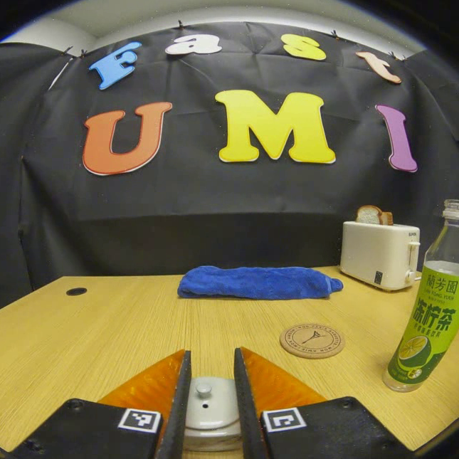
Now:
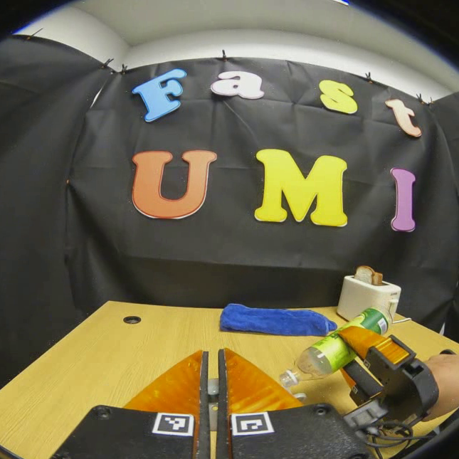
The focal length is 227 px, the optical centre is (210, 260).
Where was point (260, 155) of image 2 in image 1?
[219, 96]
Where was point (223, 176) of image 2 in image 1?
[180, 122]
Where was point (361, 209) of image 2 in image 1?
[350, 145]
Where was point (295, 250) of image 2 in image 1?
[275, 192]
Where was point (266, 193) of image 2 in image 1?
[230, 131]
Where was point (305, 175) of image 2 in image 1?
[275, 111]
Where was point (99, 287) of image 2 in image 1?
[55, 262]
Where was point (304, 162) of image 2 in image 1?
[273, 100]
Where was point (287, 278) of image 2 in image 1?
[269, 229]
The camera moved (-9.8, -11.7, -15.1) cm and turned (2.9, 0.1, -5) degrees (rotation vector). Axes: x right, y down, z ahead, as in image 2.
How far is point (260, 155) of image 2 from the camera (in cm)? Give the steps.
In image 1: (219, 96)
Lens distortion: too large to triangulate
Depth by eye ≈ 70.8 cm
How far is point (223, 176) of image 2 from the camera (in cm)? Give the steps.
In image 1: (180, 122)
Lens distortion: too large to triangulate
Depth by eye ≈ 73.3 cm
